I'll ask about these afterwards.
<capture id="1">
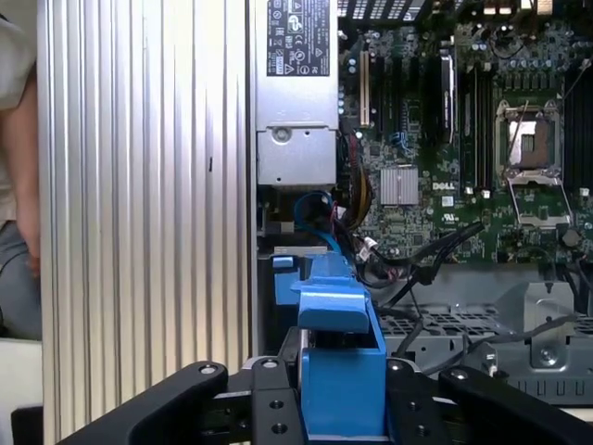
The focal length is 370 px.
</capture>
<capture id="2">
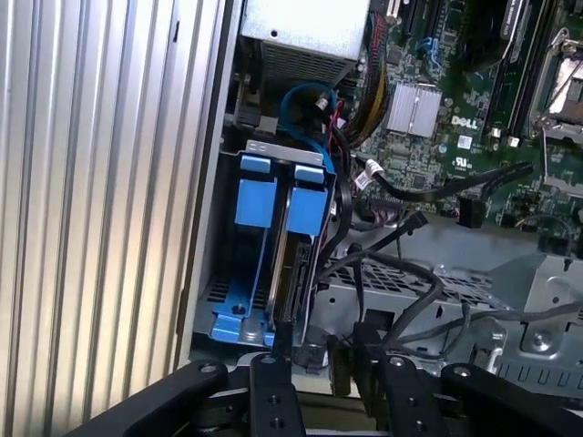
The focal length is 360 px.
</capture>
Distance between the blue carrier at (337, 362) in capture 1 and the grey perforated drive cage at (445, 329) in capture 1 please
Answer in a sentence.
The grey perforated drive cage at (445, 329) in capture 1 lies at a distance from the blue carrier at (337, 362) in capture 1 of about 32.0cm.

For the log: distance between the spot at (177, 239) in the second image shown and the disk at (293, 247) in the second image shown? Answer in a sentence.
A straight line from the spot at (177, 239) in the second image shown to the disk at (293, 247) in the second image shown would be 18.4cm long.

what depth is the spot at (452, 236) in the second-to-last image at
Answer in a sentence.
The distance between the lens and the spot at (452, 236) in the second-to-last image is 42.9cm.

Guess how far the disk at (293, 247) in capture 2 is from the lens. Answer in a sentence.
The distance between the lens and the disk at (293, 247) in capture 2 is 21.8cm.

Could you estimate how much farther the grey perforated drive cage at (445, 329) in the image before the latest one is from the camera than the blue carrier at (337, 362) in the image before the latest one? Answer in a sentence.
The range offset of the grey perforated drive cage at (445, 329) in the image before the latest one beyond the blue carrier at (337, 362) in the image before the latest one is 27.7cm.

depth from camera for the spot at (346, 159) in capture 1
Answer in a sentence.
The depth of the spot at (346, 159) in capture 1 is 39.9cm.

